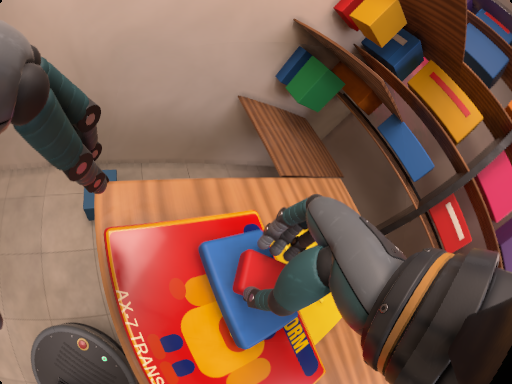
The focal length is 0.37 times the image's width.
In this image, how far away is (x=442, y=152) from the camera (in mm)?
880

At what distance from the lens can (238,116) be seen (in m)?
1.077

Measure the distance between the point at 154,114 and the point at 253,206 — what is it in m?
0.789

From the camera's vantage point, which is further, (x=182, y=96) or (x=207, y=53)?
(x=182, y=96)

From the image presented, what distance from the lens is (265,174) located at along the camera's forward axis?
1.684 m

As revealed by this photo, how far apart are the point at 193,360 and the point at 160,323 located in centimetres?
5.2

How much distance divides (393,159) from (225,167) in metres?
1.176

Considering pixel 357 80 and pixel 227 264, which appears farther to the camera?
pixel 357 80

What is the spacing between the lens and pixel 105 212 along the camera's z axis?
0.209 meters

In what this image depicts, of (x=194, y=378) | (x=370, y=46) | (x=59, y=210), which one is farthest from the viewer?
(x=370, y=46)

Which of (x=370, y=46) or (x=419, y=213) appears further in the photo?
(x=370, y=46)

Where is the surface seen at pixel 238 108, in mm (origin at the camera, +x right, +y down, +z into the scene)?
(-100, -476, 1019)

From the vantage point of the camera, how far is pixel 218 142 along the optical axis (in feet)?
3.998

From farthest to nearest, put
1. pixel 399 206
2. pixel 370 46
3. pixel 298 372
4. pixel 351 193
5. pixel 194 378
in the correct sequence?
pixel 351 193 → pixel 399 206 → pixel 370 46 → pixel 298 372 → pixel 194 378

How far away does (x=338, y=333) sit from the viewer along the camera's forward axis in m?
0.304

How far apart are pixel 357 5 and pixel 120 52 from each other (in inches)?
41.36

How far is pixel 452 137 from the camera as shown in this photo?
0.529m

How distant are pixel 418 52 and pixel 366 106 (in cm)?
50.4

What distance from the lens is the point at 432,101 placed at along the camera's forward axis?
570mm

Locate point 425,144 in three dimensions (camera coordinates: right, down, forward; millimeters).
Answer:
(1236, -346, 980)

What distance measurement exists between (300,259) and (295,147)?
2.942 ft

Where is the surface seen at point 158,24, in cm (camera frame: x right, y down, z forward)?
(-35.7, -61.3, 44.4)

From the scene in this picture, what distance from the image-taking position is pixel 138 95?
26.66 inches
